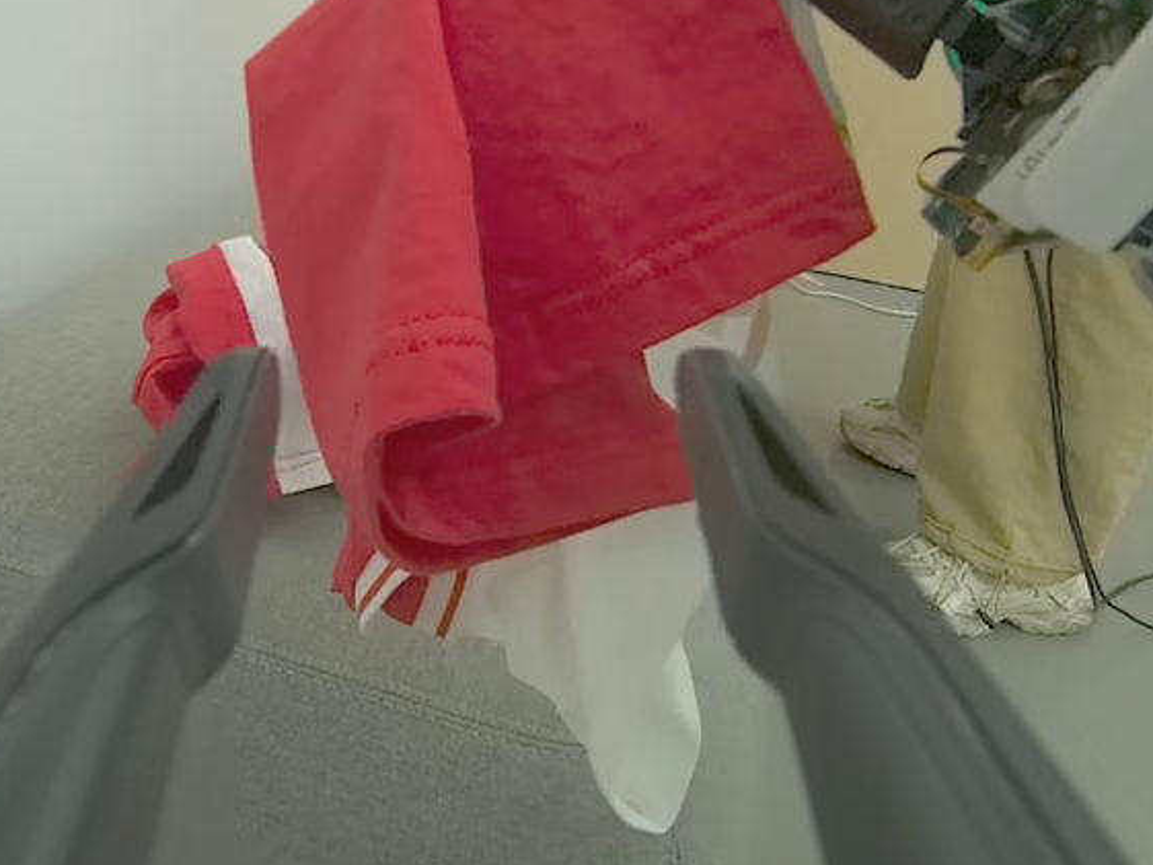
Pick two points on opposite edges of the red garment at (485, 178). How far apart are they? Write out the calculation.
Real size ~ 12.4 cm
Opposite edges: (265, 223), (827, 110)
Apparent size = sqrt((827 - 265)**2 + (223 - 110)**2) = 573 px
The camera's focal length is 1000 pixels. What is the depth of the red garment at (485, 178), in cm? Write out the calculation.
Distance from the camera = focal length * real size / apparent size = 1000 * 12.4 / 573 = 21.6 cm
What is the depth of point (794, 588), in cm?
7.5
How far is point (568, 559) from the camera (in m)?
0.276
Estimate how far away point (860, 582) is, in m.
0.072
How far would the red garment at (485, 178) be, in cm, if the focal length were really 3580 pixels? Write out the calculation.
Distance from the camera = focal length * real size / apparent size = 3580 * 12.4 / 573 = 77.5 cm
